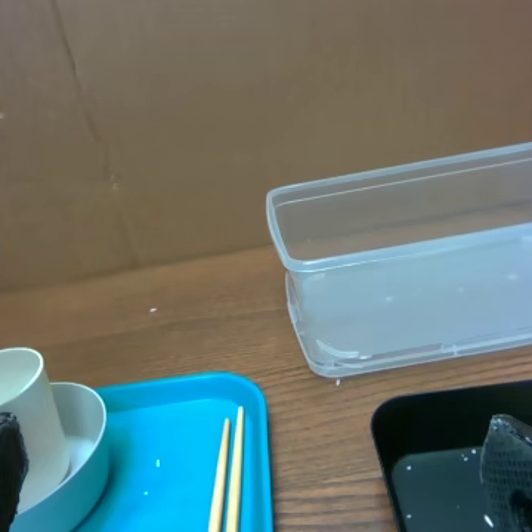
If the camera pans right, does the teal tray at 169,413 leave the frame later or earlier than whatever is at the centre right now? earlier
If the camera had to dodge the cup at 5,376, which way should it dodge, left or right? right
